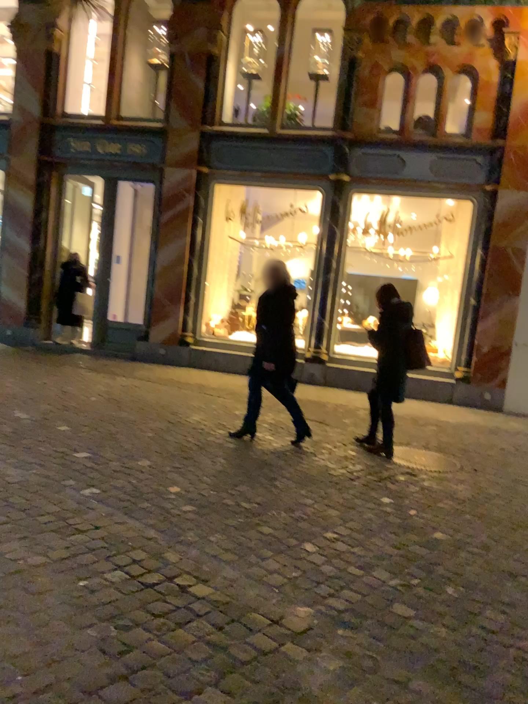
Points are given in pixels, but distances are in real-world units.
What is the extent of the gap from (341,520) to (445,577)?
2.40 ft

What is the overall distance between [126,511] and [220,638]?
1.23m

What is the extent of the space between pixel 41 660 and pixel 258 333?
125 inches

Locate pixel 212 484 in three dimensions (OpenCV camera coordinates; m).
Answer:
(-0.34, 0.91, 3.82)

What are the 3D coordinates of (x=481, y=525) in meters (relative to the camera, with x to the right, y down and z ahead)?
(1.32, 1.10, 3.54)

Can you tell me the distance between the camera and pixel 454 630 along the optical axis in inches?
94.2

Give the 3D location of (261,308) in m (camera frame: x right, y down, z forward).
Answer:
(-0.01, -0.30, 4.82)

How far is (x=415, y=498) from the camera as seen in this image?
390 centimetres

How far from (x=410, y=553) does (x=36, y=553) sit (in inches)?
72.7

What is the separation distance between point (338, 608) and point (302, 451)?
2.28 m

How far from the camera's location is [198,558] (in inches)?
109

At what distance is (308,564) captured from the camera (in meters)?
2.84

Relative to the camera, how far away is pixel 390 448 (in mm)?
4969

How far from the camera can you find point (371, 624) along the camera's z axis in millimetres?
2375

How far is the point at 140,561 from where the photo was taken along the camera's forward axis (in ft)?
8.76

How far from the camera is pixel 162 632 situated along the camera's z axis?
2141 millimetres

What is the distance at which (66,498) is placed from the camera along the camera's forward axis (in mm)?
3322
